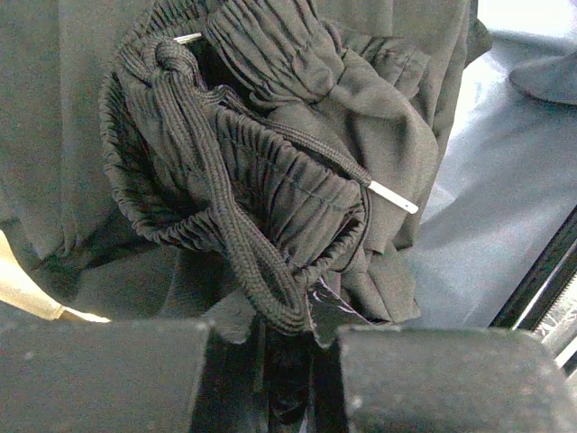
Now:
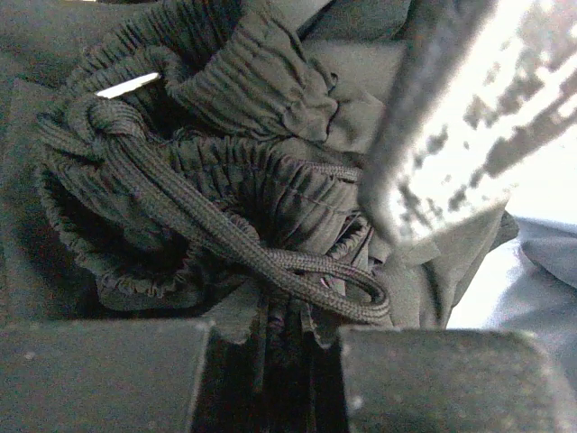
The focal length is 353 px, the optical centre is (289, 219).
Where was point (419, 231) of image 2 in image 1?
moved
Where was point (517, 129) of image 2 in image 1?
out of view
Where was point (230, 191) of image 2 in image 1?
moved
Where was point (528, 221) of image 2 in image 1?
[506, 37]
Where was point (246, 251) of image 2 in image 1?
moved
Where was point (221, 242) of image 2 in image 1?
moved
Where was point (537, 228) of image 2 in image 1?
[516, 47]
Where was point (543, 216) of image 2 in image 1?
[517, 29]
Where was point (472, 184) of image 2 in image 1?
out of view
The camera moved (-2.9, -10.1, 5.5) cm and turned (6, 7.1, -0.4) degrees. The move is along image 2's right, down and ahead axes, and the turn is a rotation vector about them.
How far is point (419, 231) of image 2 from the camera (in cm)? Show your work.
In image 1: it moved, so can't triangulate
Depth: about 4.4 cm
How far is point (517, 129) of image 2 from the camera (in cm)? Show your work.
In image 1: out of view, so can't triangulate
Depth: about 3.8 cm
